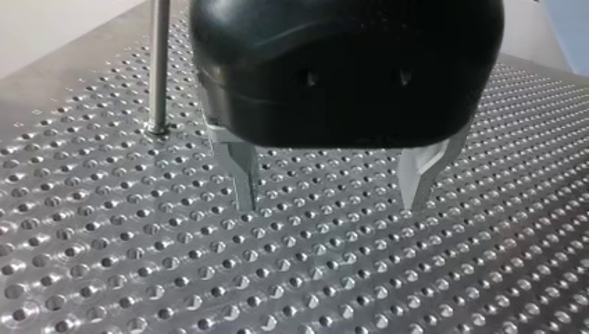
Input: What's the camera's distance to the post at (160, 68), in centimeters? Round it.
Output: 29 cm
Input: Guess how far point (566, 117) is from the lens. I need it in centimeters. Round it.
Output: 54 cm
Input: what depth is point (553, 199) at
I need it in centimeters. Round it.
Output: 38 cm
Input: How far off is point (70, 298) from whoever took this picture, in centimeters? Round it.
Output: 20 cm
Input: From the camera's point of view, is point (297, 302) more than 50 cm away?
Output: no
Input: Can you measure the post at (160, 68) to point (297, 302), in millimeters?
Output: 184 mm
